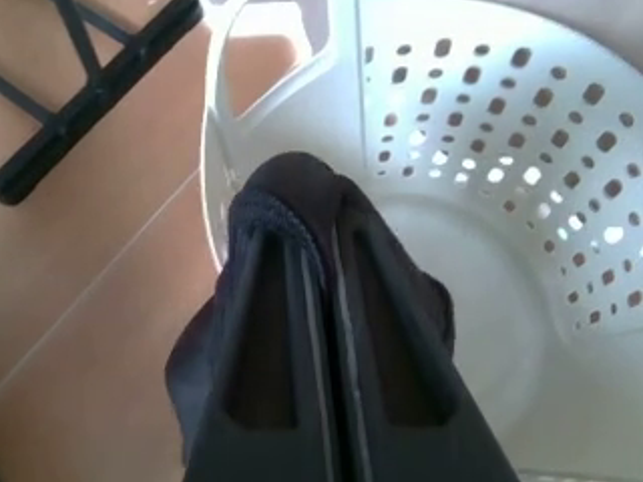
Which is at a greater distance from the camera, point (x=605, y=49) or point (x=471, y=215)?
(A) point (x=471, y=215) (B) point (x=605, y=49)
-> (A)
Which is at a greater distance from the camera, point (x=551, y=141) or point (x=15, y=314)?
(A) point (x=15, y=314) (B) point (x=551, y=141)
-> (A)
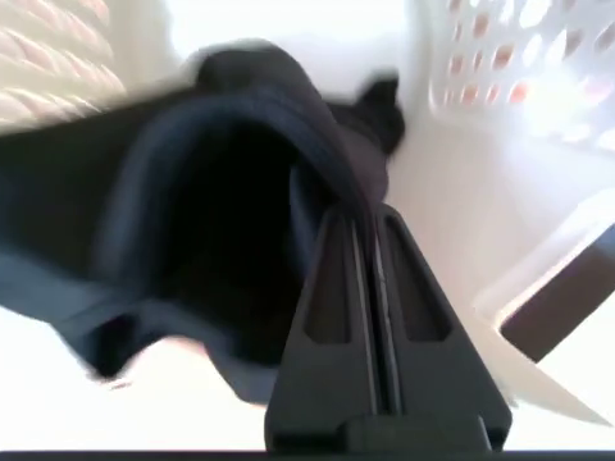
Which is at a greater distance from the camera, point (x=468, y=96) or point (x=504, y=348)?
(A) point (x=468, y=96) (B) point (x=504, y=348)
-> (A)
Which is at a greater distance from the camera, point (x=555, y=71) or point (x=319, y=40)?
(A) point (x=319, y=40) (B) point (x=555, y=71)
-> (A)
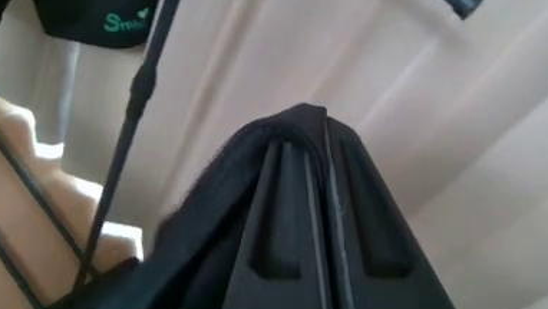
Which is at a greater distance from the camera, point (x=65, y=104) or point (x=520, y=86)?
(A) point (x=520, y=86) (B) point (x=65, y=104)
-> (B)
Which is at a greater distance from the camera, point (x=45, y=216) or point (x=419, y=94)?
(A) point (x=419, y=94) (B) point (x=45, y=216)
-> (B)
